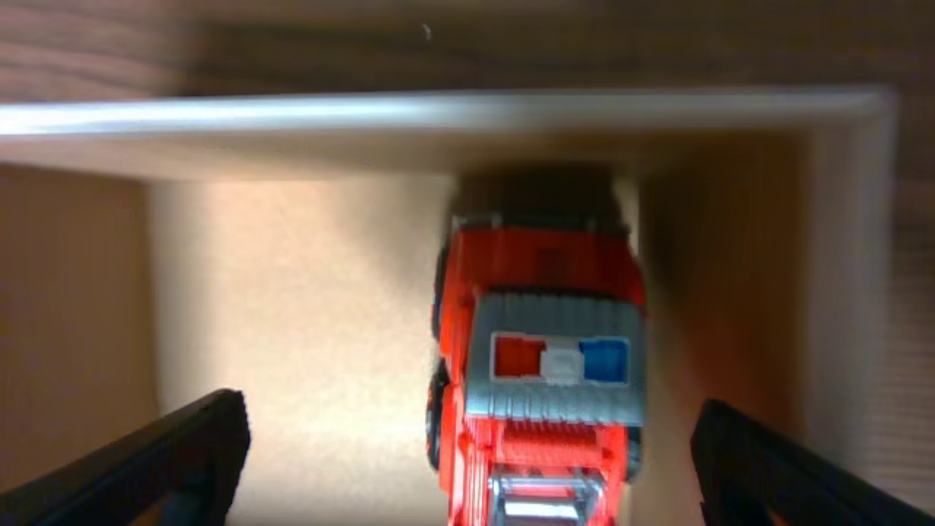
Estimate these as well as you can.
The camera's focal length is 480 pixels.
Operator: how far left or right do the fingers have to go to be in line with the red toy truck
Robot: right: 16 millimetres
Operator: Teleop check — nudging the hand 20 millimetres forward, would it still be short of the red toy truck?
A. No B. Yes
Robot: A.
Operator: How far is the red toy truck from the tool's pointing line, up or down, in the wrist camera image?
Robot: up: 4 millimetres
